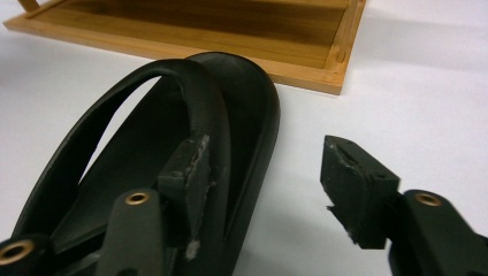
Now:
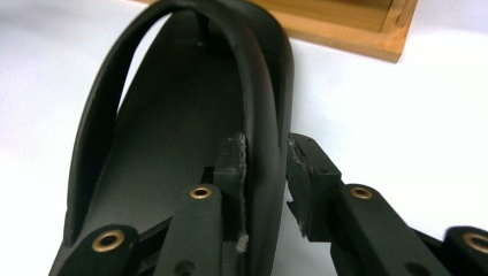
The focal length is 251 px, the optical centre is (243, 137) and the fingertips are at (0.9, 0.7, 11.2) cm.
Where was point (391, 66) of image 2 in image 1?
[335, 99]
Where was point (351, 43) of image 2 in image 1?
[298, 79]
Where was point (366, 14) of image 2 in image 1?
[311, 51]
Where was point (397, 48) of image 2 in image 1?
[338, 82]
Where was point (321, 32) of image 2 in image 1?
[272, 70]
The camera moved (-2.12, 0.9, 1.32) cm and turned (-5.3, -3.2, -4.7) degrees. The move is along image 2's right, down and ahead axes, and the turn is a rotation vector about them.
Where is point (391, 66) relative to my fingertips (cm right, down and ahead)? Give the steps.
Same point in image 1: (335, 99)
Lens distortion: small
Without the rotation = (335, 99) rotated by (5.3, 3.2, 4.7) degrees = (357, 82)
Disparity in x = 357 - 391 = -34 px
Pixels from centre = 357 - 243 = 114 px
Depth = (focal length * move right - pixels from centre * move ahead) / disparity = (251 * (-2.12) - 114 * 1.32) / (-34) = (-532.12 - 150.48) / (-34) = -682.6 / (-34) = 20.1 cm
Right of the camera: about 12.0 cm
Down from the camera: about -5.8 cm
Offset = (right, down, depth) - fingertips = (12.0, -5.8, 20.1) - (0.9, 0.7, 11.2) = (11.1, -6.5, 8.9) cm
Between the fingers? no
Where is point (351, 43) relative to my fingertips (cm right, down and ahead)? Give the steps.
Same point in image 1: (298, 79)
Lens distortion: small
Without the rotation = (298, 79) rotated by (5.3, 3.2, 4.7) degrees = (320, 58)
Disparity in x = 320 - 351 = -31 px
Pixels from centre = 320 - 243 = 77 px
Depth = (focal length * move right - pixels from centre * move ahead) / disparity = (251 * (-2.12) - 77 * 1.32) / (-31) = (-532.12 - 101.64) / (-31) = -633.76 / (-31) = 20.4 cm
Right of the camera = (x - centre x) * depth / focal length = (351 - 243) * 20.4 / 251 = 8.8 cm
Down from the camera = (y - centre y) * depth / focal length = (43 - 137) * 20.4 / 251 = -7.6 cm
Offset = (right, down, depth) - fingertips = (8.8, -7.6, 20.4) - (0.9, 0.7, 11.2) = (7.9, -8.3, 9.2) cm
Between the fingers? no
